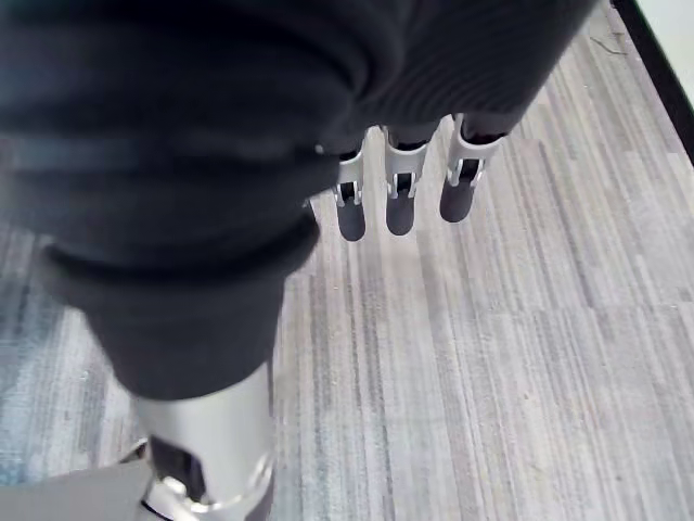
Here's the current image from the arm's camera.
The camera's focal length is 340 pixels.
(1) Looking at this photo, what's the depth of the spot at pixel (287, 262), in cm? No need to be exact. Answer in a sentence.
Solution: From where the picture was taken, the spot at pixel (287, 262) is about 7 centimeters away.
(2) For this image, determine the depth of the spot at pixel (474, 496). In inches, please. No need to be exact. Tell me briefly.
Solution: The spot at pixel (474, 496) sits 17 inches from the camera.
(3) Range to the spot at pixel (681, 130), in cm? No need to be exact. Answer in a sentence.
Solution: The distance between the lens and the spot at pixel (681, 130) is 64 centimeters.
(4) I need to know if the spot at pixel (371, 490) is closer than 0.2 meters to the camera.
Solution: no
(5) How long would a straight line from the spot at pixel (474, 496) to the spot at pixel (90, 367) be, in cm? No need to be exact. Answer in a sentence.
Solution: The actual distance between the spot at pixel (474, 496) and the spot at pixel (90, 367) is close to 51 centimeters.
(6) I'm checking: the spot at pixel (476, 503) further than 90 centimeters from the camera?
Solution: no
